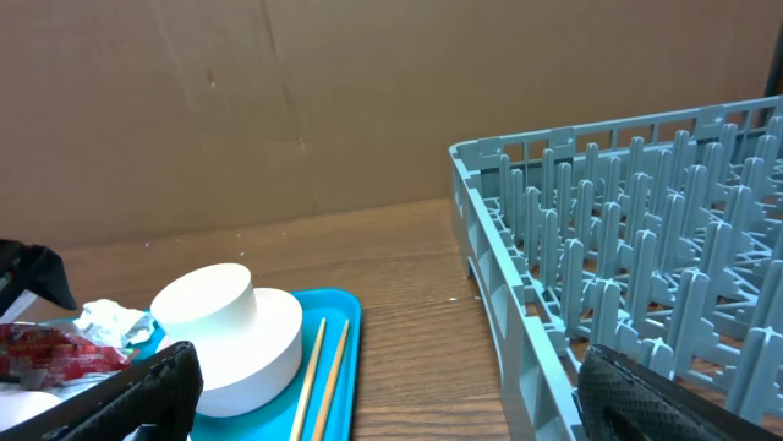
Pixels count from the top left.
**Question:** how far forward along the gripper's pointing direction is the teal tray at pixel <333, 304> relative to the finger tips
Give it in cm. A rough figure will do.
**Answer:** About 27 centimeters, forward only.

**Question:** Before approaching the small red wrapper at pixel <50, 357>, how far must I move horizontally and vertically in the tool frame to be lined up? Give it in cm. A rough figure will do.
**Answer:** It's 31 centimeters left and 19 centimeters down.

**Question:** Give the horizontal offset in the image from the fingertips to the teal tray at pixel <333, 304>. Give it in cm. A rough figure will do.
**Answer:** 6 centimeters left.

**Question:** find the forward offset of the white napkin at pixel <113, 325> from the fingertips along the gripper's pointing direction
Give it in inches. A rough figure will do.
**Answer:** Roughly 10 inches.

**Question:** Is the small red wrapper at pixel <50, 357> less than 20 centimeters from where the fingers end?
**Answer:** No

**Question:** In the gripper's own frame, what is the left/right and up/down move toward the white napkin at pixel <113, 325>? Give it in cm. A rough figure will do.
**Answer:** Move the gripper 28 centimeters left and 19 centimeters down.

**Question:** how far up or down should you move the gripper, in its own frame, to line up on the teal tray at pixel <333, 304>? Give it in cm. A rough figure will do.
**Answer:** The up/down offset of the teal tray at pixel <333, 304> from the tool axis, in the tool frame, is 18 centimeters down.

